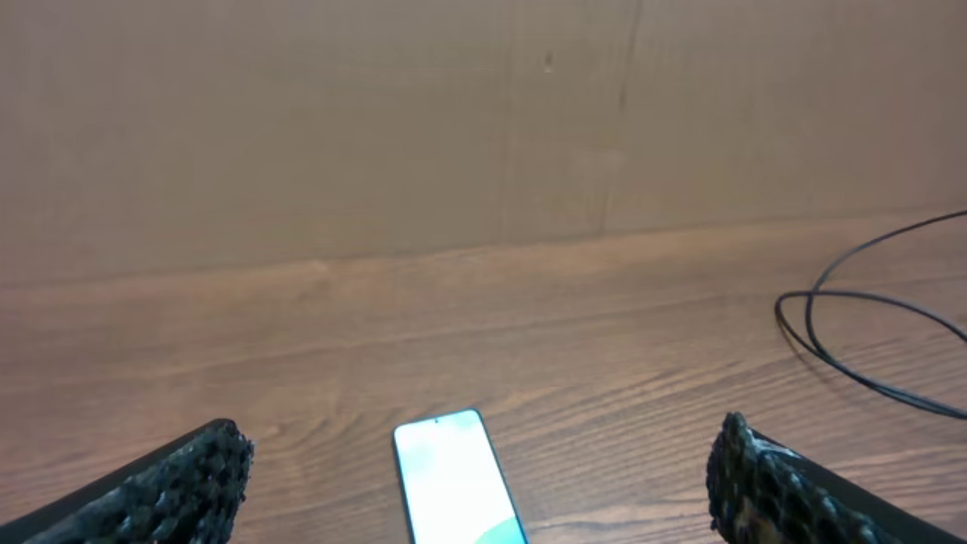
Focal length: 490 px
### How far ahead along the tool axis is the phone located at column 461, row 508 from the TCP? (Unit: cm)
17.3 cm

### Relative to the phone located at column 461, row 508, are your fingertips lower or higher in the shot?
higher

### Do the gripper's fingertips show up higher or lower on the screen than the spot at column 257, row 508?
higher

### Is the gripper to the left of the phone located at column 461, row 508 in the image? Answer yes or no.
no

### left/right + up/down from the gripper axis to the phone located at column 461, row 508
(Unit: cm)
left: 1.6 cm, down: 23.8 cm

